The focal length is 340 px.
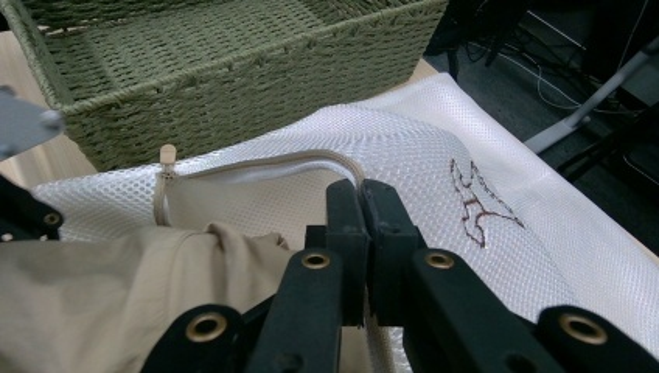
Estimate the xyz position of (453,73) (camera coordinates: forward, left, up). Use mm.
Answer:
(1575, -581, 526)

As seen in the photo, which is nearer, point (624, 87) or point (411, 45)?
point (411, 45)

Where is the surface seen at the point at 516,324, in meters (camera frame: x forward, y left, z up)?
(0.054, -0.030, -0.022)

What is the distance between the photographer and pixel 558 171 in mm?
1302

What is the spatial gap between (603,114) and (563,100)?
0.595 ft

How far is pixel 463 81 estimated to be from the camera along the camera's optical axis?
155.9cm

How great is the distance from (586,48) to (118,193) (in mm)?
2210

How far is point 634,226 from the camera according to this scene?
121.9 cm

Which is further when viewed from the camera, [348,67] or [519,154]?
[519,154]

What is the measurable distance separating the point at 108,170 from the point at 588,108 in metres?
1.677

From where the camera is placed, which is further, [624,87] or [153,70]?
[624,87]

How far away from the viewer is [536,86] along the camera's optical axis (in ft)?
5.371

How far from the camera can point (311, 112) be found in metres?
0.360

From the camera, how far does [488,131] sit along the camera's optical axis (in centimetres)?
42.7

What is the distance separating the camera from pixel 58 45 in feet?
1.262

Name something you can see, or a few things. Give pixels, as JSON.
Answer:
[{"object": "garment", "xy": [95, 286]}]

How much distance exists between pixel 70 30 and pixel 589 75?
6.975 ft

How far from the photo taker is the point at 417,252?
7.4 cm
